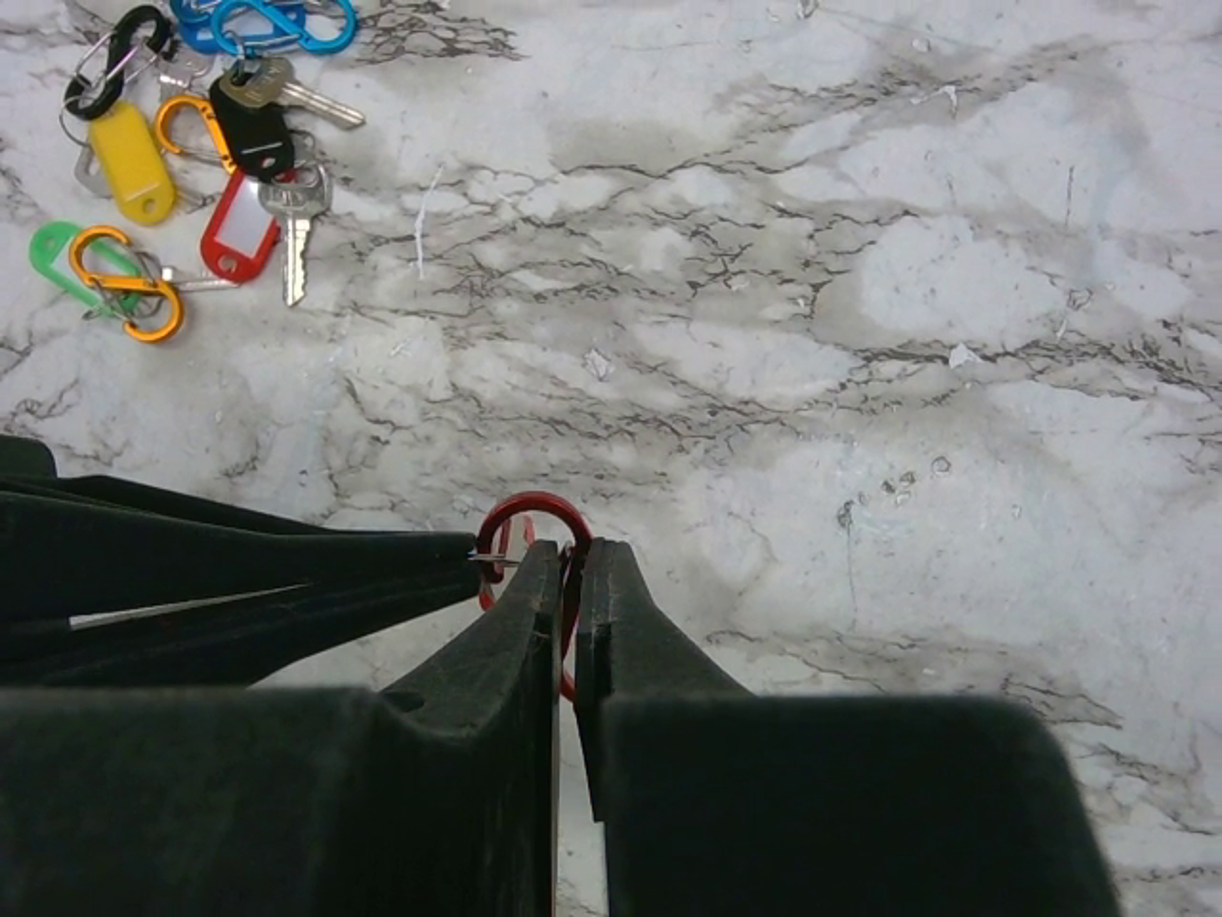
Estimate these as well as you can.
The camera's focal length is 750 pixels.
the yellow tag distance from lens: 27.9 centimetres.
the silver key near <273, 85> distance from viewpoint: 27.5 centimetres.
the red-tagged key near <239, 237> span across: 2.3 centimetres.
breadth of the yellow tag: 2.2 centimetres.
